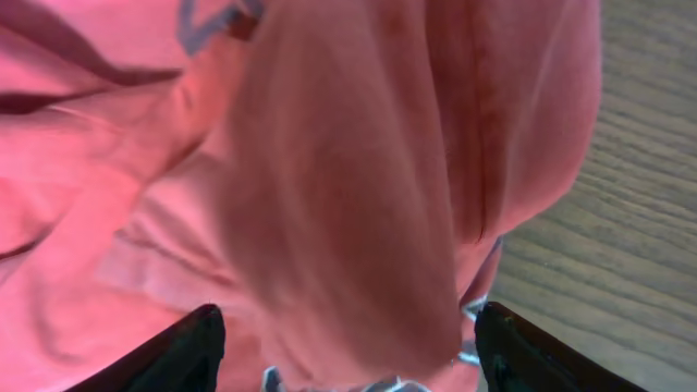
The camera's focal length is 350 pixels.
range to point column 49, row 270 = 0.137 metres
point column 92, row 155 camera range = 0.130 metres
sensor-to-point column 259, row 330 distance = 0.141 metres
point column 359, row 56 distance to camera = 0.114 metres
